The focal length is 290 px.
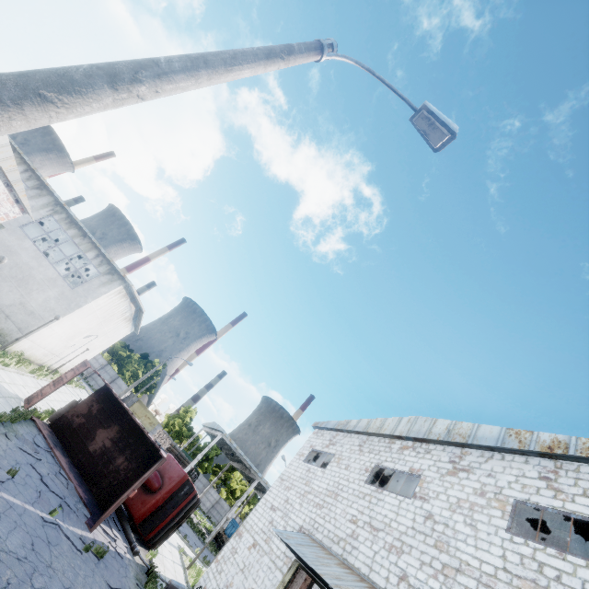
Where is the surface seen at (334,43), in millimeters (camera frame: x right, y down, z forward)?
(642, -4022, 4723)

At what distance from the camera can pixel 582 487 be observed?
804 centimetres

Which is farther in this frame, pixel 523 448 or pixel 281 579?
pixel 281 579

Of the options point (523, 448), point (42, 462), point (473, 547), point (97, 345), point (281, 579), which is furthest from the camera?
point (97, 345)

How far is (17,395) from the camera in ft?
48.0

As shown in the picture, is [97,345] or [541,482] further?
[97,345]

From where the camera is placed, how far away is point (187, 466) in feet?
119

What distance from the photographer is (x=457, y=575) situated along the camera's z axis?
8297 millimetres

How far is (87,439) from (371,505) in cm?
1369

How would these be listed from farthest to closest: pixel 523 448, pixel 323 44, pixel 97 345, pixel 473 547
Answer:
pixel 97 345 → pixel 523 448 → pixel 473 547 → pixel 323 44

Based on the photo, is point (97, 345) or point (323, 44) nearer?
point (323, 44)

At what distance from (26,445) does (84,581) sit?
5.81m

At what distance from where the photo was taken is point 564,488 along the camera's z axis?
8.30 meters

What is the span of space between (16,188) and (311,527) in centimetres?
1849

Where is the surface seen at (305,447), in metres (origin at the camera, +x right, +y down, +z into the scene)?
(0.74, 10.69, 20.55)

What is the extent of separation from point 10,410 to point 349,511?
14892mm

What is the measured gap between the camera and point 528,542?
7840 mm

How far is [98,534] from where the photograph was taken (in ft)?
36.2

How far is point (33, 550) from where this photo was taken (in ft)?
24.1

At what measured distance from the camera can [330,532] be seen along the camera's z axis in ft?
41.7

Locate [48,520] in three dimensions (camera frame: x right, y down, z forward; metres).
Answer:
(-7.30, 6.70, 8.73)

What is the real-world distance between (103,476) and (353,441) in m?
12.8

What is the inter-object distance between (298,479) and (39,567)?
13.3 meters
